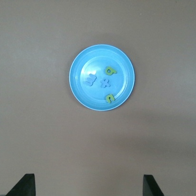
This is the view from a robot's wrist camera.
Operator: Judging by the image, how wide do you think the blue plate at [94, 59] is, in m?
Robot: about 0.200 m
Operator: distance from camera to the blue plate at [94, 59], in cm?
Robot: about 56.4 cm
